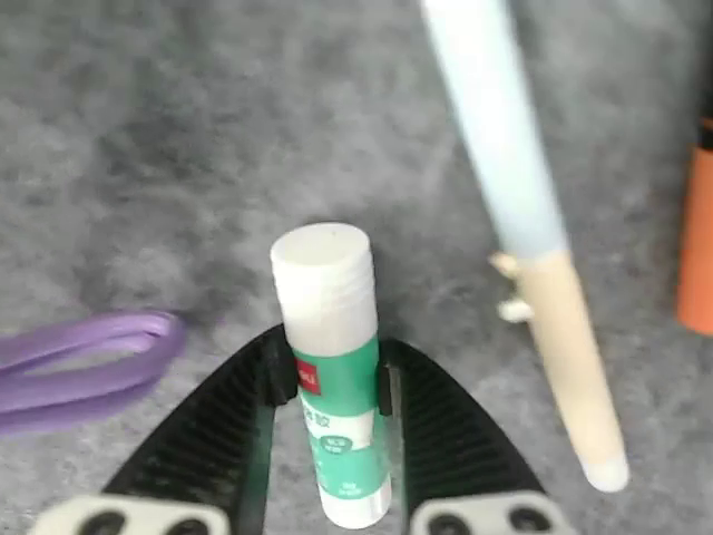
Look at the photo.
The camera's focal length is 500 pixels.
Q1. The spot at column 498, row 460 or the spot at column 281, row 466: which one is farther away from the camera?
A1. The spot at column 281, row 466, it's more distant.

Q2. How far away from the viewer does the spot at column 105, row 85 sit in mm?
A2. It's about 99mm away.

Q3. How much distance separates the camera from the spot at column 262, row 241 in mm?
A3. Around 114mm.

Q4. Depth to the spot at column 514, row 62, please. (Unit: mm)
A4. The spot at column 514, row 62 sits about 86mm away.

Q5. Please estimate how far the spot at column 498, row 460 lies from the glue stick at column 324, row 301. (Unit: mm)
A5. roughly 42mm

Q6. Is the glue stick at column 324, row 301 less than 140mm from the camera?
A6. yep

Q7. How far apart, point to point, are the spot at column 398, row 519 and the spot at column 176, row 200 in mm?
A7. roughly 119mm

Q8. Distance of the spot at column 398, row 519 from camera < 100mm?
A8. nope

